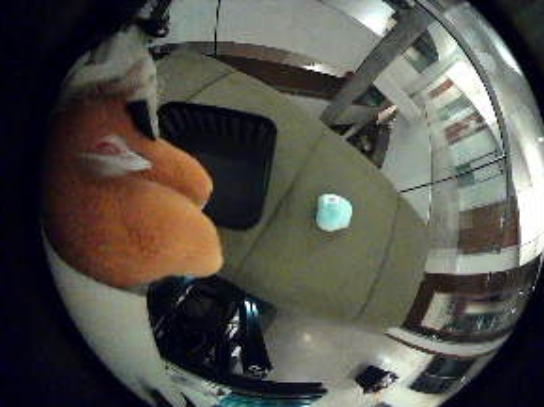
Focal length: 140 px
- What width must the gripper clear to close on the teal soft toy?
A. 314 mm
B. 111 mm
C. 186 mm
D. 66 mm
- B.
